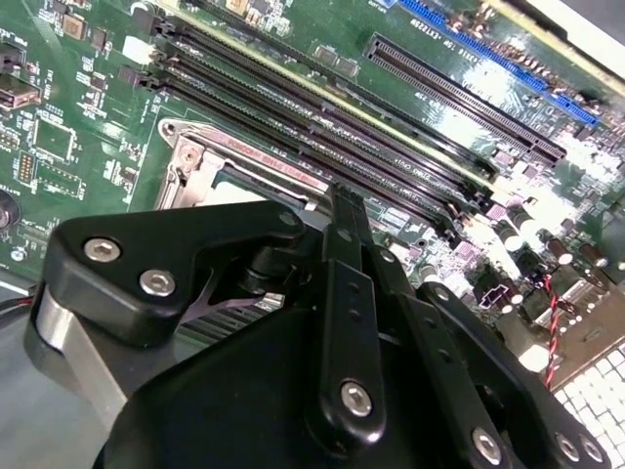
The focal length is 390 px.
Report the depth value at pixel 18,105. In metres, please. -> Approx. 0.150 metres
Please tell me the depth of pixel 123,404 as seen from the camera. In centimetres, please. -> Approx. 6.2 centimetres
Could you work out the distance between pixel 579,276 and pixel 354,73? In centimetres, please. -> Approx. 13.8 centimetres
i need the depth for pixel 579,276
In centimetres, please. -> Approx. 17.8 centimetres
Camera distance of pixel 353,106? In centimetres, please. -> Approx. 15.4 centimetres
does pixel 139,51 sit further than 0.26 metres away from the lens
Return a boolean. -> False
